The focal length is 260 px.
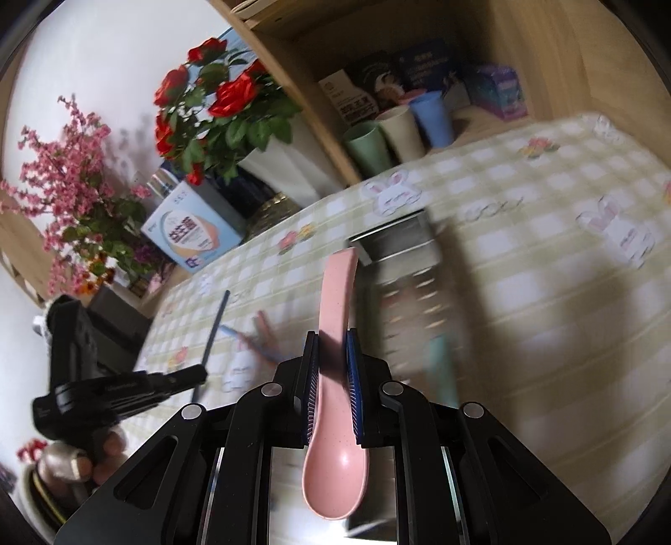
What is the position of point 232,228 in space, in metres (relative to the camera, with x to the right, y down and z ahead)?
(-0.260, -0.132, 0.639)

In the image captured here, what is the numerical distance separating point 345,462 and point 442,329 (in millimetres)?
137

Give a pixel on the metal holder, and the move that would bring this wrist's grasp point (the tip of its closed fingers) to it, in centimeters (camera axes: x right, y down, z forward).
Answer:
(403,247), offset (8.0, -7.1, 15.4)

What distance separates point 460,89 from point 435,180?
0.411 m

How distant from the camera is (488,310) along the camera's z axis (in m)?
0.188

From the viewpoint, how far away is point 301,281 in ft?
1.168

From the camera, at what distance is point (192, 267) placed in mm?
748

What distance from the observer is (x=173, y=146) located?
1.071 ft

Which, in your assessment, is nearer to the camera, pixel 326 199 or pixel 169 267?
pixel 326 199

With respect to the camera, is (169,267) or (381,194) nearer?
(381,194)

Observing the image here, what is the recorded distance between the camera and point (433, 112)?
37.5 centimetres

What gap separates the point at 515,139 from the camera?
29.6cm

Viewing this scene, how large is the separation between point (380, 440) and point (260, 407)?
36 millimetres

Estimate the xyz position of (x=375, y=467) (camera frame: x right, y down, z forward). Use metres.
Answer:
(0.033, 0.143, 0.156)

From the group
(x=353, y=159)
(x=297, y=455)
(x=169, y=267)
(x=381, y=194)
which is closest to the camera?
(x=297, y=455)

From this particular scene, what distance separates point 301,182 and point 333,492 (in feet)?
1.513

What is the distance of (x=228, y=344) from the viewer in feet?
1.178

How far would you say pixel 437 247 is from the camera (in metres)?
0.262
